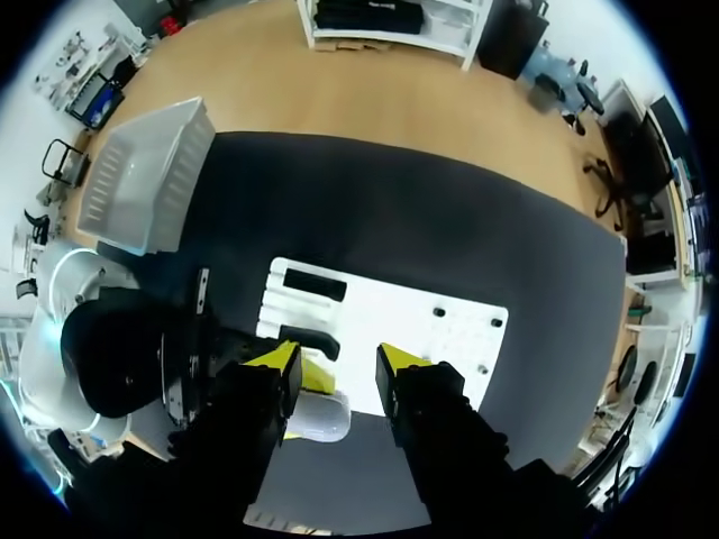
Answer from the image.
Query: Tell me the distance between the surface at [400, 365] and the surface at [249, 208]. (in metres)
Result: 0.275 metres.
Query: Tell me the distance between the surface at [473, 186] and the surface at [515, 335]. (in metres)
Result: 0.205 metres.
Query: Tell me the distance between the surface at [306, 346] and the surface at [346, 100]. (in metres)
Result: 1.374 metres.
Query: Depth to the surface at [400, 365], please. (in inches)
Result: 3.5 inches.
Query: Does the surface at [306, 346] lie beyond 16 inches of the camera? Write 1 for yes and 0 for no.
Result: 0
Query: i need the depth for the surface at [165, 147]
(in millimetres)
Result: 327 millimetres.
